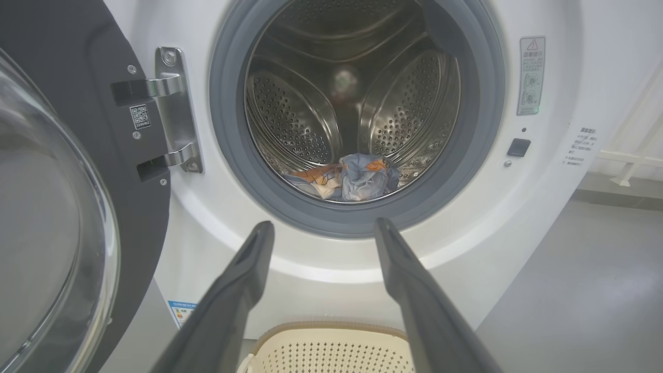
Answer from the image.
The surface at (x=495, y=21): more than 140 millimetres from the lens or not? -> Yes
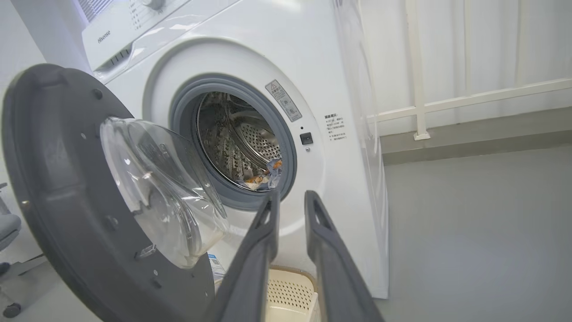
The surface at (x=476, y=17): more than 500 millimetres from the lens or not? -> Yes
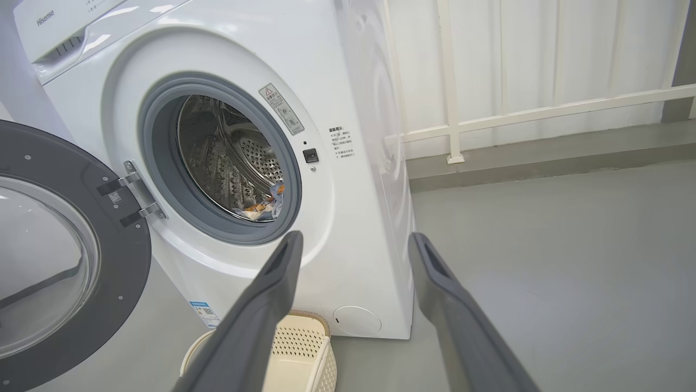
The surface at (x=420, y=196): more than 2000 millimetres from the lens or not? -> No
